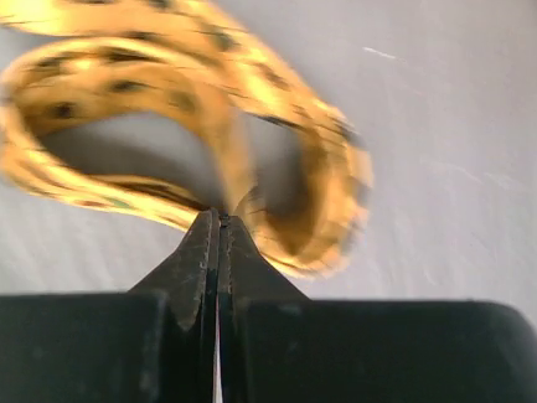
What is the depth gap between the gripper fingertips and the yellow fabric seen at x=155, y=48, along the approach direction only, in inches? 4.2 inches
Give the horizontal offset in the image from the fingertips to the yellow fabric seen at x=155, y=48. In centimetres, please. 3.3 centimetres left
